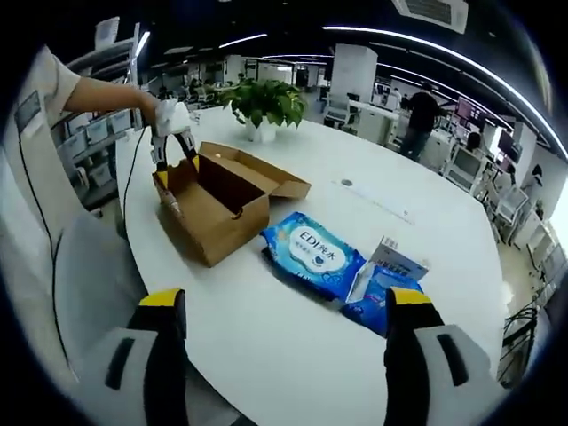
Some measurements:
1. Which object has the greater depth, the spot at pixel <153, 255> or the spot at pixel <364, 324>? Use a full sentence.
In this photo, of the spot at pixel <153, 255> and the spot at pixel <364, 324>, the more distant one is the spot at pixel <153, 255>.
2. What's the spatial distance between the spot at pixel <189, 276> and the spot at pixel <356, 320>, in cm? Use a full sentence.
Between the spot at pixel <189, 276> and the spot at pixel <356, 320>, the distance is 29.8 cm.
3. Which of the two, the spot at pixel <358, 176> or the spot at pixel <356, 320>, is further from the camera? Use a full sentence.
Of the spot at pixel <358, 176> and the spot at pixel <356, 320>, the more distant from the viewpoint is the spot at pixel <358, 176>.
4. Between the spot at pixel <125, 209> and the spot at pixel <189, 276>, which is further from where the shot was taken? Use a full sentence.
Seen from the camera, of the spot at pixel <189, 276> and the spot at pixel <125, 209> the further one is the spot at pixel <125, 209>.
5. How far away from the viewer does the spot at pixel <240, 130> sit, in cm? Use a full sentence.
From the viewpoint of this photo, the spot at pixel <240, 130> is 95.1 cm away.
